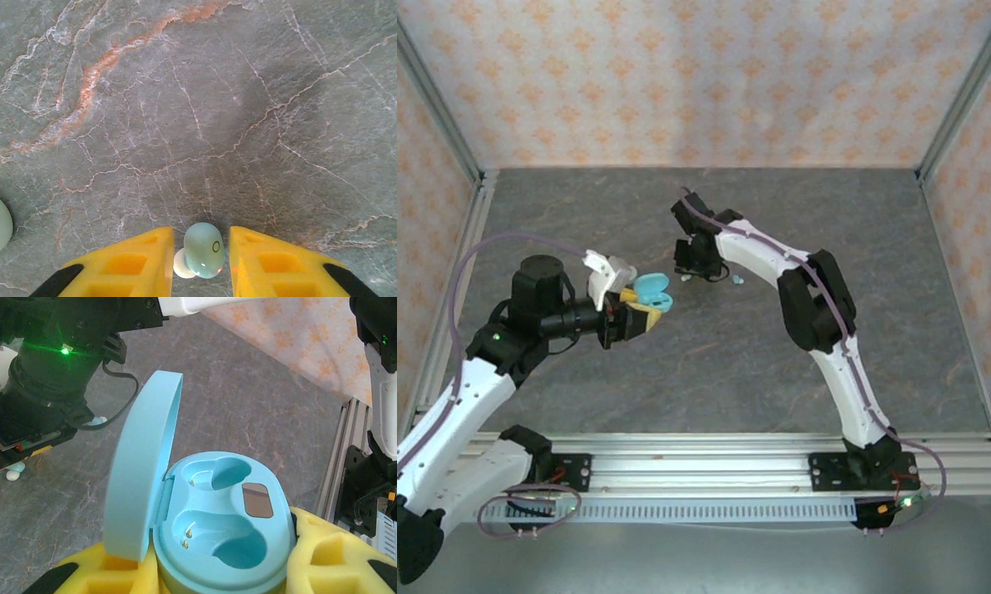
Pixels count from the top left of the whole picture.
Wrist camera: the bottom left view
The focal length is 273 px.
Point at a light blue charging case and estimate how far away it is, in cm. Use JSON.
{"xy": [222, 529], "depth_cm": 7.8}
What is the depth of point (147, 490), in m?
0.056
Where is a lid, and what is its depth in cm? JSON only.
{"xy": [141, 469], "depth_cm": 5.7}
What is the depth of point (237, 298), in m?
0.191
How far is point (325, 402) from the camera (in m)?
0.677
